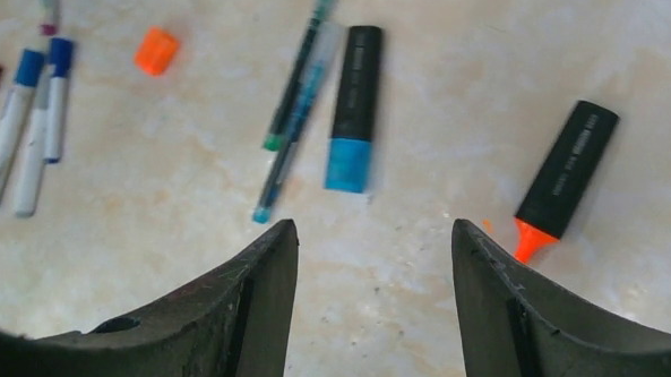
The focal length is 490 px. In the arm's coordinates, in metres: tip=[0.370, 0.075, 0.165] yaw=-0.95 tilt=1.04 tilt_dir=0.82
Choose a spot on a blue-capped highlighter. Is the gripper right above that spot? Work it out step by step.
Blue-capped highlighter: at (353, 110)
Going straight down, the gripper lands at: (458, 232)
Error right in the picture: about -0.061 m
Error up in the picture: about 0.074 m
Picture right, in the arm's axes = (cos(yaw), sin(yaw)) = (cos(-0.95), sin(-0.95)) = (0.582, -0.813)
Picture up, in the arm's axes = (-sin(yaw), cos(yaw)) = (0.813, 0.582)
Move = error right * picture right + error up * picture up = -0.061 * (0.582, -0.813) + 0.074 * (0.813, 0.582) = (0.025, 0.093) m
Target = tip + move = (0.370, 0.075) + (0.025, 0.093) = (0.395, 0.168) m
Distance to move = sqrt(0.025^2 + 0.093^2) = 0.096 m
Lined up (within 0.02 m)? 0.096 >= 0.02, so no
